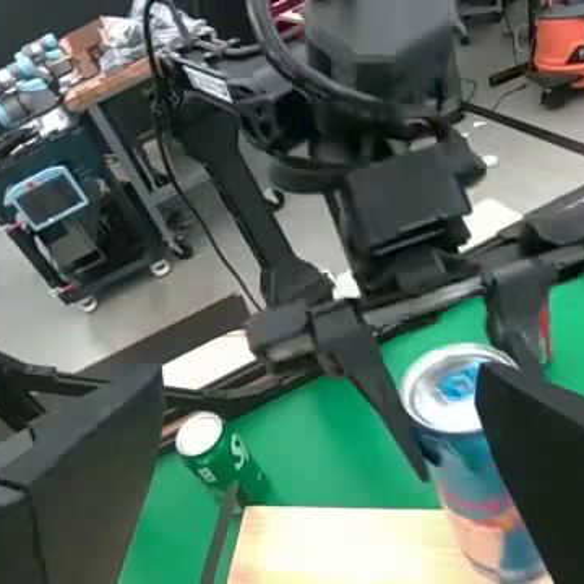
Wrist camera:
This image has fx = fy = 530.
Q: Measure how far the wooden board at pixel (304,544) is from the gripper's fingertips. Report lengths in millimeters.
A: 343 mm
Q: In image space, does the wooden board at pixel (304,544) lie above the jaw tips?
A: no
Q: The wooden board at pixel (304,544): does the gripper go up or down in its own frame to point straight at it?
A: down
